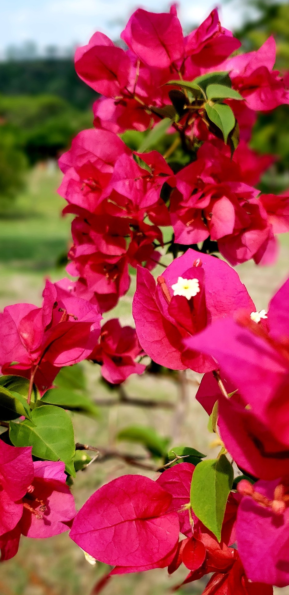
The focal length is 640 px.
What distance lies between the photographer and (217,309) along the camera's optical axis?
27cm

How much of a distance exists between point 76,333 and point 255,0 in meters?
13.9

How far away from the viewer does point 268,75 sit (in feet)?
1.32

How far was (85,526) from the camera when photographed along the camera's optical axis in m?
0.25

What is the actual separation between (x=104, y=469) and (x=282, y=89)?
2.63 ft

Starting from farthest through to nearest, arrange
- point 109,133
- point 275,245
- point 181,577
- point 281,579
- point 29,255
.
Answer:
point 29,255, point 181,577, point 275,245, point 109,133, point 281,579

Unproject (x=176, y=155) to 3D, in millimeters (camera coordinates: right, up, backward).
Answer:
(25, 109, -498)

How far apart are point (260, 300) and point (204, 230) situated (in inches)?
78.5

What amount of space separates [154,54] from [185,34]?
83mm

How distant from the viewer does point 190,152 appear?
1.47ft

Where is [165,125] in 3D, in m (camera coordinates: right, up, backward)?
(0.01, 0.11, -0.40)

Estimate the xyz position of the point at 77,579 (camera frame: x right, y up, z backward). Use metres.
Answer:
(-0.19, -0.78, -1.72)

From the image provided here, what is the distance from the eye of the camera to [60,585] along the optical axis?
66.8 inches

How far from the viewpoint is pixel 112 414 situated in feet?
7.15

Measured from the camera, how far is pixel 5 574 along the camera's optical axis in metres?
1.75

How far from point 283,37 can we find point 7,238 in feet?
17.7

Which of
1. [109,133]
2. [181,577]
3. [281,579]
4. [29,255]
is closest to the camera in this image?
[281,579]

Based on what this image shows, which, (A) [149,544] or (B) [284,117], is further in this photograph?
(B) [284,117]

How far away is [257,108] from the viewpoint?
411 mm

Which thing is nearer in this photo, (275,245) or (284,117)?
(275,245)

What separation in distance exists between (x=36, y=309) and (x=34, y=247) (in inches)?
245

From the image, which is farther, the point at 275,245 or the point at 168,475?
the point at 275,245

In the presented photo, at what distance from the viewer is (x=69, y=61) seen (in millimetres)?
26821
